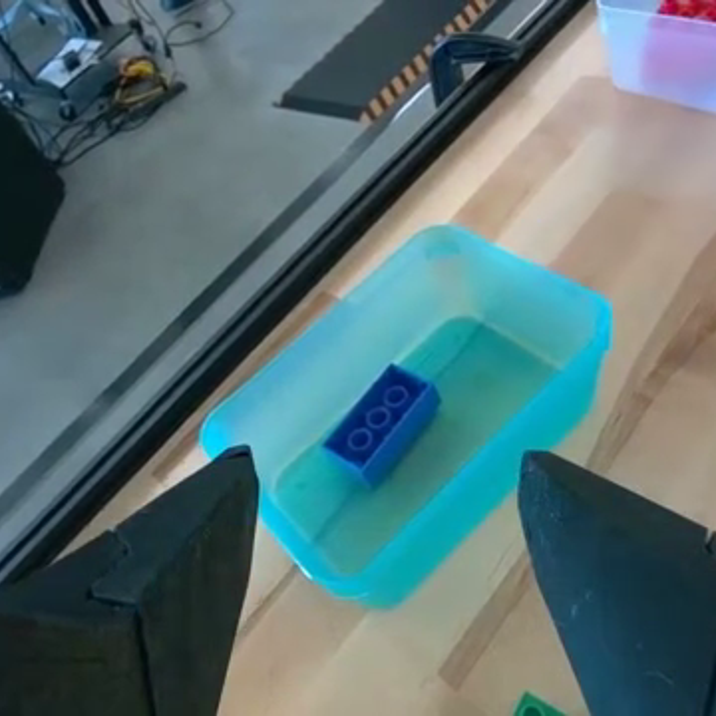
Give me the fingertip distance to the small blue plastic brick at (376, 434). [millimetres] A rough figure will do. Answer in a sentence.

The small blue plastic brick at (376, 434) sits 244 millimetres from the gripper's fingertips.

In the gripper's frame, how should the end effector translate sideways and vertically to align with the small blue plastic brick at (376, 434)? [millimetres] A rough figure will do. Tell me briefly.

Move 13 millimetres right and 101 millimetres down.

